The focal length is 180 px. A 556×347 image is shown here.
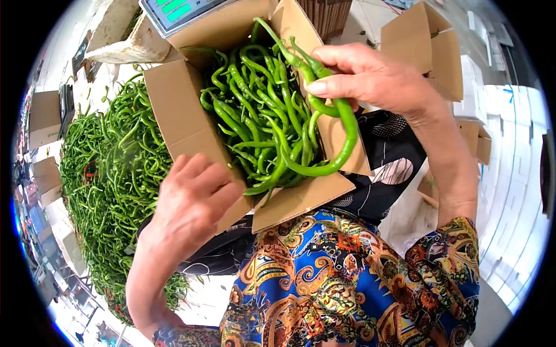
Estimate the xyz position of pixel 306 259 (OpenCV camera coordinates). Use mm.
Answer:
(36, 130, 250)

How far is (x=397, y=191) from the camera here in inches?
12.64

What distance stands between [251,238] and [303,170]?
0.252m

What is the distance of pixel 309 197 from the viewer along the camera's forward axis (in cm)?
29.2

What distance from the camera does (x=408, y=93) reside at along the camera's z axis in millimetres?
108

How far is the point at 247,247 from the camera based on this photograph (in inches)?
14.36

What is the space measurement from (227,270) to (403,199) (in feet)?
2.853

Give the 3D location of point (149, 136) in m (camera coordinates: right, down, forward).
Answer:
(-0.452, -0.131, 0.463)

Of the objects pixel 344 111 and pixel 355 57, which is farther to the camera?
pixel 344 111

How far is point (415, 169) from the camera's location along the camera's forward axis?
26.5cm

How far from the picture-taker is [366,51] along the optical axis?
0.111 m

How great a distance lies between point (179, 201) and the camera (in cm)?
14.5

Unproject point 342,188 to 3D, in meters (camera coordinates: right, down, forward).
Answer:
(0.092, 0.021, 0.265)

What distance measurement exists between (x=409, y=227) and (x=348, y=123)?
93.3 cm

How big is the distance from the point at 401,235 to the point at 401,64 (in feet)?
3.185

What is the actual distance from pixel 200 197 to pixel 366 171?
0.235m

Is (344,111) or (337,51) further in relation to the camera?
(344,111)

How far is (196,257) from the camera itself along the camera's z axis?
29.6 cm

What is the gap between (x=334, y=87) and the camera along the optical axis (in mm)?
141

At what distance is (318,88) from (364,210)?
307mm
